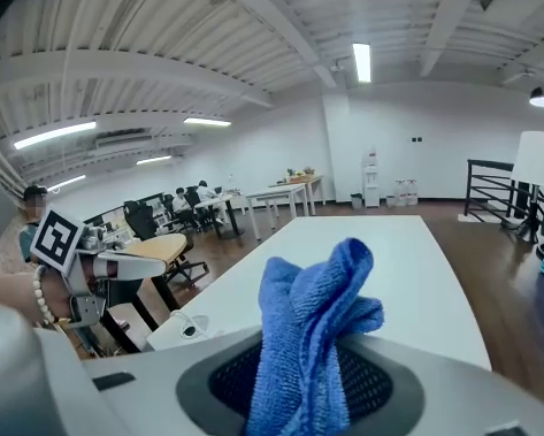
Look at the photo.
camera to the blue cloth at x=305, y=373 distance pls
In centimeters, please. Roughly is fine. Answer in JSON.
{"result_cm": 6}
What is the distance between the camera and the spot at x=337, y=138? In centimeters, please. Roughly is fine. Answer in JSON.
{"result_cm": 342}
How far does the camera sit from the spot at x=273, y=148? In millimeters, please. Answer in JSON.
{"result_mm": 4378}
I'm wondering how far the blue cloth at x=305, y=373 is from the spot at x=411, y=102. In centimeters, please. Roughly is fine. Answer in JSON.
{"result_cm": 431}
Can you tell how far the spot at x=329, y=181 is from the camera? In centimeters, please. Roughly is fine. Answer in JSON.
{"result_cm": 393}
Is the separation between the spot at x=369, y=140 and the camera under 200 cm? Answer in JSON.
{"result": false}
